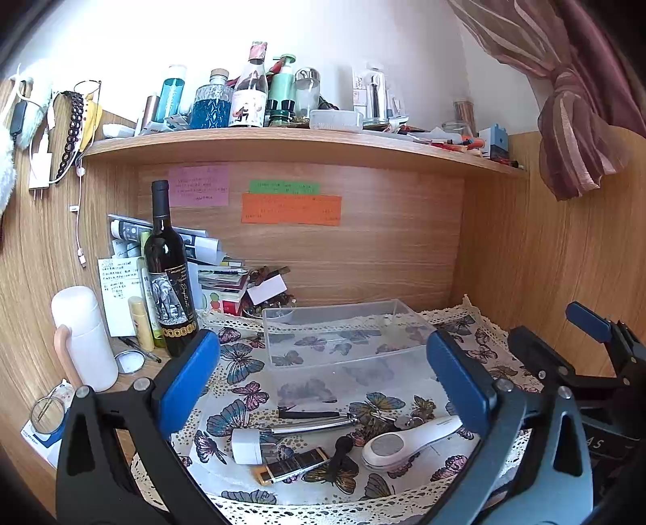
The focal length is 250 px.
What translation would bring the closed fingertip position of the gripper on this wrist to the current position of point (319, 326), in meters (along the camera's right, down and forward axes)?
(-0.009, 0.089, 0.327)

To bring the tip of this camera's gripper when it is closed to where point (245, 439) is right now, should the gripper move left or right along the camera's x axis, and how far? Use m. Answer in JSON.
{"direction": "left", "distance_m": 0.077}

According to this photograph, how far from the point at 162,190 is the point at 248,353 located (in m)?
0.287

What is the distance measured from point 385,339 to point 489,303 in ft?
0.805

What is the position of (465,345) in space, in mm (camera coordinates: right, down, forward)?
(278, 167, 411)

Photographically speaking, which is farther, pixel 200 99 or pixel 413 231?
pixel 413 231

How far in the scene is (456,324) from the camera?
483mm

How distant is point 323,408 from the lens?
27.9cm

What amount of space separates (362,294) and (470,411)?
20.01 inches

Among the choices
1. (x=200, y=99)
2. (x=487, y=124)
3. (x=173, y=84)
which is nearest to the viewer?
(x=200, y=99)

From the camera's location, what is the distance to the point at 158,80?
1.204ft

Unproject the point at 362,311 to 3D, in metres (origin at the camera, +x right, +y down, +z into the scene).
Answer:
(0.071, 0.093, 0.449)

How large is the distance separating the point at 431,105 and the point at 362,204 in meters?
0.321

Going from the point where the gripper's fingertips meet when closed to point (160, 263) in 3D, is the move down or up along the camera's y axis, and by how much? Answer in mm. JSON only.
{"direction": "up", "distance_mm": 31}

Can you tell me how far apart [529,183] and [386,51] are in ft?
1.473

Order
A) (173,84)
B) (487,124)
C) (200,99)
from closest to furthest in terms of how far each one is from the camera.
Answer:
(200,99), (173,84), (487,124)

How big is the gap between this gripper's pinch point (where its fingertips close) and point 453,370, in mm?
72

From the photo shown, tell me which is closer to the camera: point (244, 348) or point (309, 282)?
point (244, 348)

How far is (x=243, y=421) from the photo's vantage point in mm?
241

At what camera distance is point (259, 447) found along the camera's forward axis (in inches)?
7.24

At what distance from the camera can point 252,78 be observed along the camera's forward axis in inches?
10.82

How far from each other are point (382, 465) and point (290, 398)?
0.144 m

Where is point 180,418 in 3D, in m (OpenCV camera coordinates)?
(-0.051, 0.056, 0.063)

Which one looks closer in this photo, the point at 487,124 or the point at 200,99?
the point at 200,99

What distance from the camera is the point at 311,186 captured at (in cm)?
49.0

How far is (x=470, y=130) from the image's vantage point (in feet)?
1.260

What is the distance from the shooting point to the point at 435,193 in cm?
52.7
